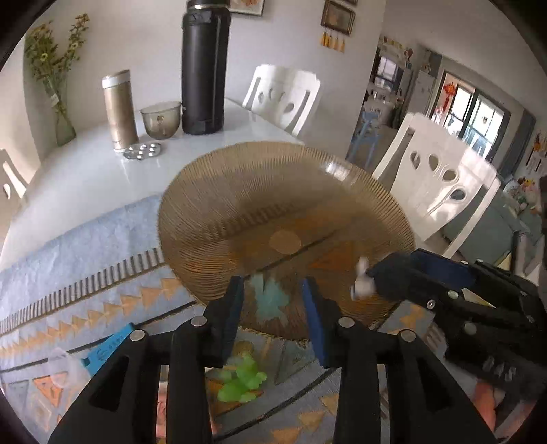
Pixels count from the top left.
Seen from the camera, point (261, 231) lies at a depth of 26.2 centimeters.
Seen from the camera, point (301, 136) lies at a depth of 61.1 centimeters.
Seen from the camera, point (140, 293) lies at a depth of 18.5 centimeters.
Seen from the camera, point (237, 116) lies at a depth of 58.4 centimeters.
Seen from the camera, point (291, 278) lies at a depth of 22.2 centimeters.
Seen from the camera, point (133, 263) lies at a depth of 20.6 centimeters.
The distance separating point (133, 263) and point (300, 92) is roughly 64.9 centimeters.
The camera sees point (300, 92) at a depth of 56.7 centimeters.
